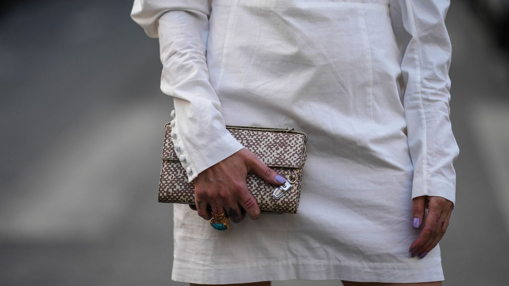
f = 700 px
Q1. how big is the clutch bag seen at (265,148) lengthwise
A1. Approx. 23.9 cm.

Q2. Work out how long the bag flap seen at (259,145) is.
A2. Approx. 23.5 cm.

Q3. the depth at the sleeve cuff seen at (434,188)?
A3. Approx. 119.6 cm.

